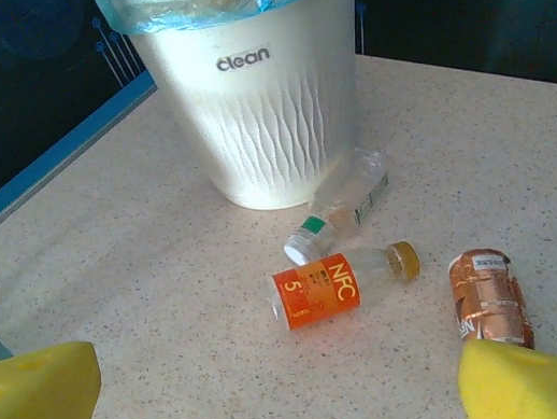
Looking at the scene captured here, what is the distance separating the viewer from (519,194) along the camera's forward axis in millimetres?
500

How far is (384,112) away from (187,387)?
1.538ft

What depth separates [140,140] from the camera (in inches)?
28.78

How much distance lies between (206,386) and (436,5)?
611 millimetres

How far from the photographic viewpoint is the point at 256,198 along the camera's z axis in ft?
1.806

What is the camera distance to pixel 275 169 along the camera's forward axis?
503 mm

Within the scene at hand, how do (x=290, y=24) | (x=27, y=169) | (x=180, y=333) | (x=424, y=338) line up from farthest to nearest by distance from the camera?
1. (x=27, y=169)
2. (x=180, y=333)
3. (x=424, y=338)
4. (x=290, y=24)

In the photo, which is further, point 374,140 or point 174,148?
point 174,148

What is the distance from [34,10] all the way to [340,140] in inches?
22.88

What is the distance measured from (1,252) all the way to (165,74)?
414 mm

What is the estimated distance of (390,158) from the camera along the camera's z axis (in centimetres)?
57.9

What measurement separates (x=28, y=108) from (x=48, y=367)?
31.91 inches

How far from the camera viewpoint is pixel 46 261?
0.587 metres

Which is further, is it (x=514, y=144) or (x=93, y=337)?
(x=514, y=144)

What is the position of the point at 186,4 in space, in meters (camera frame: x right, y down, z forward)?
(-0.074, -0.166, 0.336)

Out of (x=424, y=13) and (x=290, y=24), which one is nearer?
(x=290, y=24)

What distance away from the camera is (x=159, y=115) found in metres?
0.769

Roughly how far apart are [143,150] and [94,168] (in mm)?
89

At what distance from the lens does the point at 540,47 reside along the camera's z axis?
59.2 cm

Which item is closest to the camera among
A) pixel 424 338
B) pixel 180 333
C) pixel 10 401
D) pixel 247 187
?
pixel 10 401

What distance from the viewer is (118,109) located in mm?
878

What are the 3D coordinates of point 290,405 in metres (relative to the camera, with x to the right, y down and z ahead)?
(0.012, 0.185, 0.399)

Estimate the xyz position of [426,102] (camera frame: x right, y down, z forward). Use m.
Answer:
(0.224, -0.162, 0.639)
